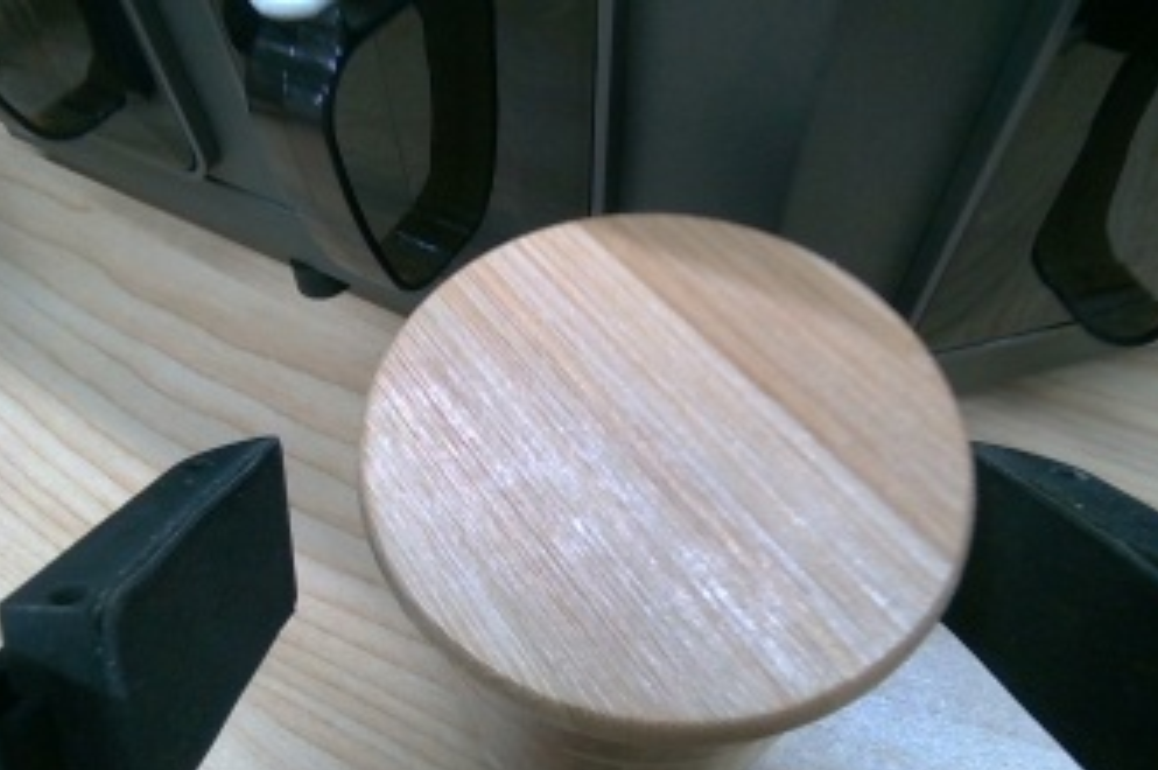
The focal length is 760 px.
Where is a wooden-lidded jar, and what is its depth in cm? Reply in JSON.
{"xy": [666, 474], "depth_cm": 7.7}
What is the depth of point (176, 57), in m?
0.158
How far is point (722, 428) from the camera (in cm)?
8.0
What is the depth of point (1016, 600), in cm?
8.1
